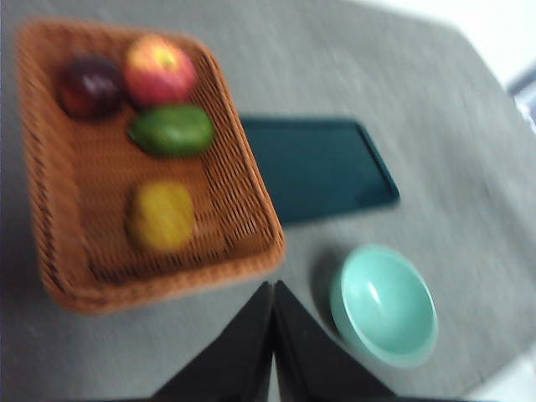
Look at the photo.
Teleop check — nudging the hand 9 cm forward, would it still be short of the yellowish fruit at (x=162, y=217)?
yep
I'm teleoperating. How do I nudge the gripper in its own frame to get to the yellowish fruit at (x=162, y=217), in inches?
3.8 in to the left / 2.2 in down / 7.6 in forward
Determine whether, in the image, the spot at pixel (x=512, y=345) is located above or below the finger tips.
below
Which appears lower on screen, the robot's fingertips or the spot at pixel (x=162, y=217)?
the robot's fingertips
